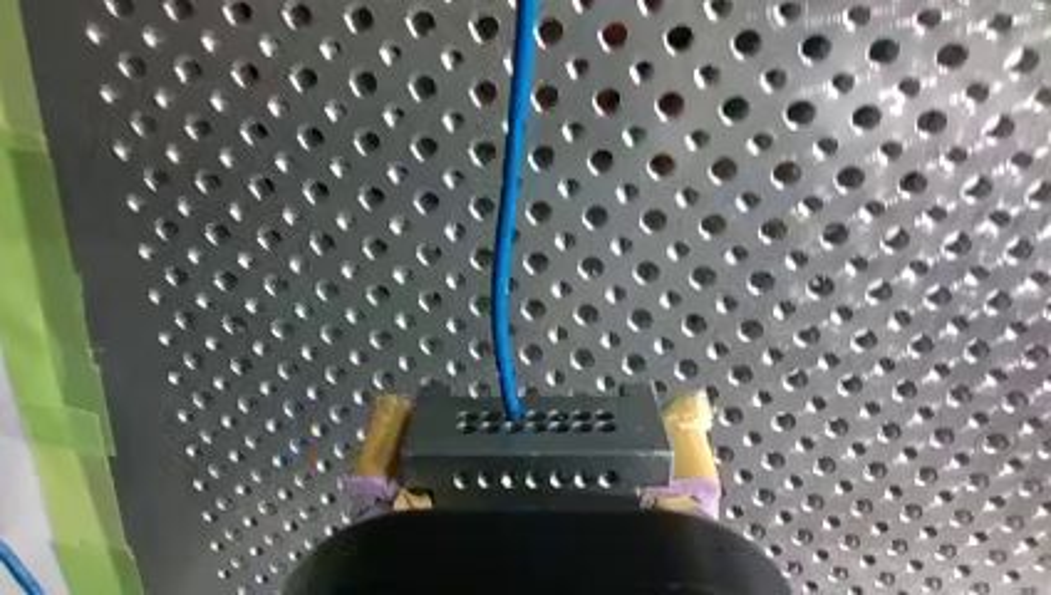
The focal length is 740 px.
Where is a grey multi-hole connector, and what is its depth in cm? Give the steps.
Location: (586, 452)
Opposite edges: (405, 447), (670, 447)
Size in pixels = 670 - 405 = 265 px
Actual size ≈ 4.1 cm
Distance = focal length · actual size / size in pixels = 740 · 4.1 / 265 = 11.4 cm
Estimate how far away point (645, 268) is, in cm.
27.0
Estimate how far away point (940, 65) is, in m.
0.223
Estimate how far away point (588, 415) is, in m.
0.122
